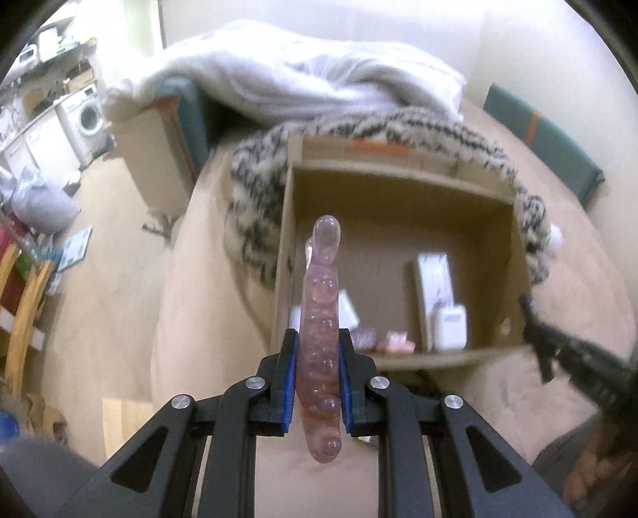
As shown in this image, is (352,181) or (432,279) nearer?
(352,181)

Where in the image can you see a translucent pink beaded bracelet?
(321,319)

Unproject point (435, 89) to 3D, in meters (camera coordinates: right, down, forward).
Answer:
(0.366, -0.561, 0.534)

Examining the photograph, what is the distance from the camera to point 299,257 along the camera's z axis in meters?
0.311

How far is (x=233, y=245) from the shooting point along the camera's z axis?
0.324 m

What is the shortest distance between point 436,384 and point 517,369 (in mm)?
152

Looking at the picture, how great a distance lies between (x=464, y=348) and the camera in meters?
0.274

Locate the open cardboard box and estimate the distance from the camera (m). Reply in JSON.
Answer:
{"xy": [399, 179], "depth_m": 0.237}

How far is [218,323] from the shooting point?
283 millimetres

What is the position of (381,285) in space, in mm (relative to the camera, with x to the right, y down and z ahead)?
(82, 18, 304)

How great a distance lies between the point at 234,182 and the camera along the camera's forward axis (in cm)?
34.5

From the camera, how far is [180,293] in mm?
308

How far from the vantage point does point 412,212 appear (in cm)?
29.7

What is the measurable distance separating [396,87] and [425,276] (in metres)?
0.601

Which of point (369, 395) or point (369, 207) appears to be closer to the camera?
point (369, 395)

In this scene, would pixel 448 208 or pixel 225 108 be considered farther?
pixel 225 108

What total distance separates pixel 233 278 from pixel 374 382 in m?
0.275

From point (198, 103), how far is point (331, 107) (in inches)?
11.99

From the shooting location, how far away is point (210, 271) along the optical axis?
32.4 centimetres
